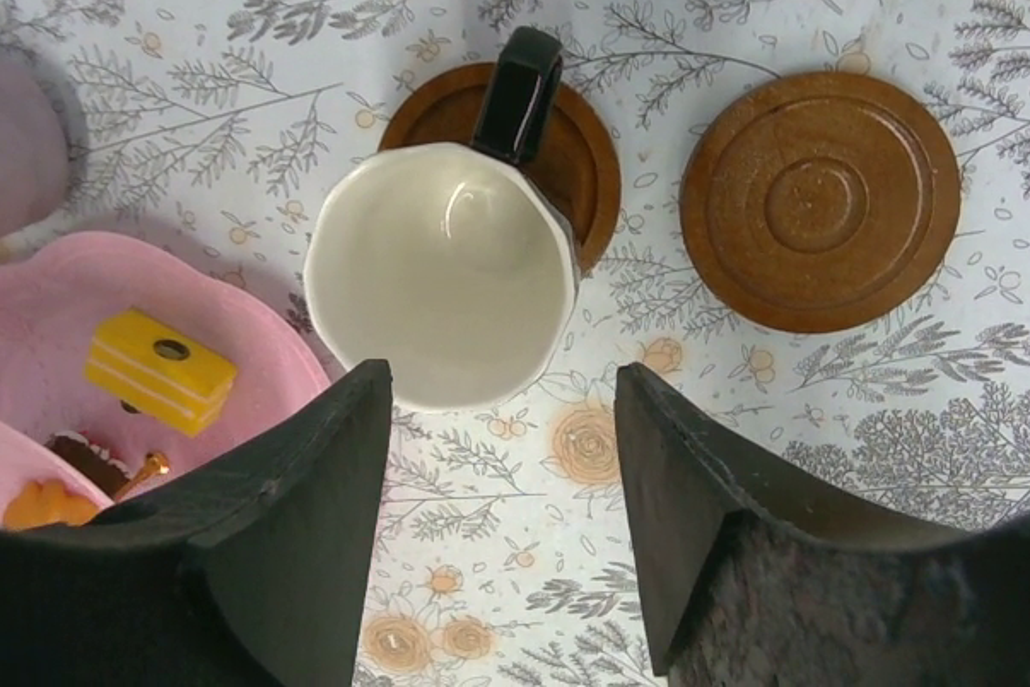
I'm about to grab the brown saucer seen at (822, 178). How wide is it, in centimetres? 10.9 cm.
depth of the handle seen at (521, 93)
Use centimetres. 21.3 cm.
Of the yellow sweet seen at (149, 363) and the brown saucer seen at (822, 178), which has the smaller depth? The brown saucer.
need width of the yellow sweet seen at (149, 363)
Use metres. 0.041 m.
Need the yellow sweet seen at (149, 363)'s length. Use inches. 2.6 in.
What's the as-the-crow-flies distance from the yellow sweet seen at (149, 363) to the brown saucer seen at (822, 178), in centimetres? 31.6 cm.
